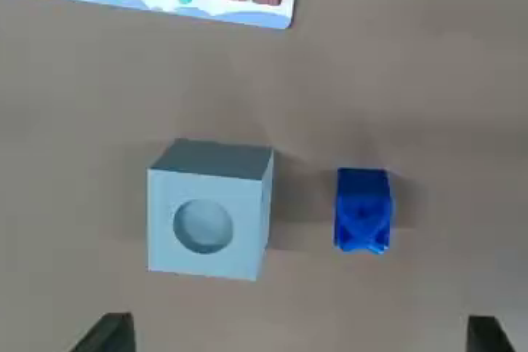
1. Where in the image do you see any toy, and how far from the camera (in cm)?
<361, 210>, 45.5 cm
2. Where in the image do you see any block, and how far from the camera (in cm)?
<210, 230>, 46.8 cm
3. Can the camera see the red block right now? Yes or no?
No
